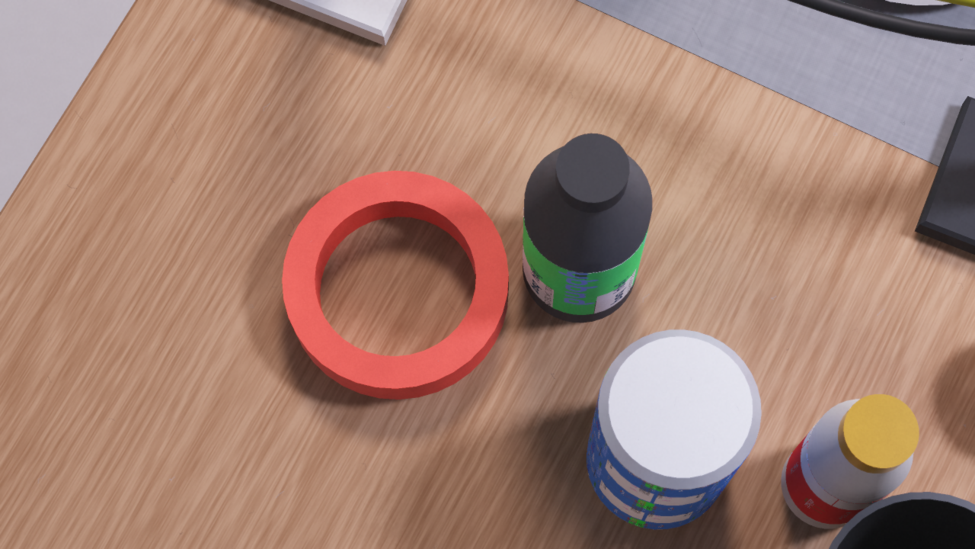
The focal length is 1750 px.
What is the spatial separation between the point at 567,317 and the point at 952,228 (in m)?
0.189

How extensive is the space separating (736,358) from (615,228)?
0.246 ft

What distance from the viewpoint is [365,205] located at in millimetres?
835

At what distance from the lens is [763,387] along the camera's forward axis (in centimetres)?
83.2

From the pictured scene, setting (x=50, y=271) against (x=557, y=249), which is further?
(x=50, y=271)

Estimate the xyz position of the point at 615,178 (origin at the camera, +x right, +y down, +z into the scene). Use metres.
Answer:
(0.052, -0.039, 0.712)

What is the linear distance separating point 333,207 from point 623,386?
0.196m

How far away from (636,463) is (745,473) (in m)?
0.137

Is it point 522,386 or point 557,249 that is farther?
point 522,386

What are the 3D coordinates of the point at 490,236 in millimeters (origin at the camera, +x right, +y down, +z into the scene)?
(1, -18, 830)

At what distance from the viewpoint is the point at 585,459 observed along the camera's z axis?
2.703 feet

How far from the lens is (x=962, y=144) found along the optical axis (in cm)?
84.9

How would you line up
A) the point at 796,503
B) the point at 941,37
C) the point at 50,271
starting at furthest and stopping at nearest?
the point at 50,271 → the point at 796,503 → the point at 941,37

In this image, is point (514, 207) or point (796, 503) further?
point (514, 207)

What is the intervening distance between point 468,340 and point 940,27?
0.253 metres

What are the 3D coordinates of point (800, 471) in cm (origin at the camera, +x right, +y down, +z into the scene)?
(13.7, 8.6, 76.5)

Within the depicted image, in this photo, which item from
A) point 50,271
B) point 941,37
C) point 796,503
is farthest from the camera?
point 50,271

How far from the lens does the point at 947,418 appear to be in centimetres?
82.7

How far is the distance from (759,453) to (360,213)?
22.0cm

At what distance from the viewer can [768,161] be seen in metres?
0.864

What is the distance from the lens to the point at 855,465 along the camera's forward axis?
2.315ft

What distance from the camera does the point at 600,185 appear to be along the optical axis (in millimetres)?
711

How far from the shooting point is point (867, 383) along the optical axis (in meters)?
0.832
